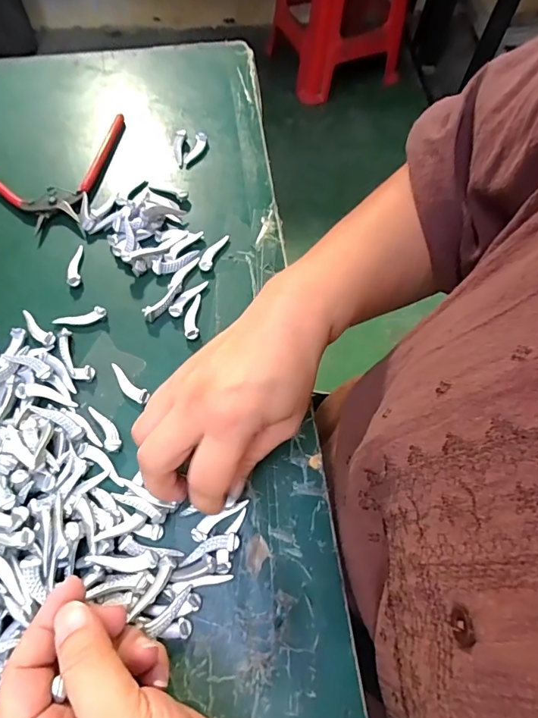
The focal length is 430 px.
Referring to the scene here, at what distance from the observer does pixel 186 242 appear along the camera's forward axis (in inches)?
14.07

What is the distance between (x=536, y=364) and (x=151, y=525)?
8.40 inches

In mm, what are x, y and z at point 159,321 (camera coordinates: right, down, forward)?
(-84, -27, 325)

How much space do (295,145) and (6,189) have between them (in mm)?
1311

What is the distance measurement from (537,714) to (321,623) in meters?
0.122

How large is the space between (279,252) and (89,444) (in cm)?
21.0

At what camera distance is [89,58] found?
470mm

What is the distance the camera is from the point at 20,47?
5.434ft

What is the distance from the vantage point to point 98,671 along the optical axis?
0.152 metres

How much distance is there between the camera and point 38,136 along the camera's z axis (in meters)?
0.413

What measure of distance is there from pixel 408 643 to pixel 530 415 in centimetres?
11.5

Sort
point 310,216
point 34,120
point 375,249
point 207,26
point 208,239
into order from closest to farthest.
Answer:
1. point 375,249
2. point 208,239
3. point 34,120
4. point 310,216
5. point 207,26

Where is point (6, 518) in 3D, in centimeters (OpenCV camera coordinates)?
(-15.0, 9.1, 23.0)

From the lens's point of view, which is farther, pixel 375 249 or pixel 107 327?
pixel 107 327

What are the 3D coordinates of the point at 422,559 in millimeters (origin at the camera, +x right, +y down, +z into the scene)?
(65, 87, 184)

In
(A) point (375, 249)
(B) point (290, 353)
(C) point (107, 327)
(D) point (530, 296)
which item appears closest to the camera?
(D) point (530, 296)

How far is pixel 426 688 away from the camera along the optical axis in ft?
0.555

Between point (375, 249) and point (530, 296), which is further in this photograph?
point (375, 249)

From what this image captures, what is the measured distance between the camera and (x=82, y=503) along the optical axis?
0.804 ft

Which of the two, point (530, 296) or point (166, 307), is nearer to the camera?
point (530, 296)

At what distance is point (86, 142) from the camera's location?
1.354ft

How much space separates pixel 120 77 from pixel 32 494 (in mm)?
413

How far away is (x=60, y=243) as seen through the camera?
0.355 metres
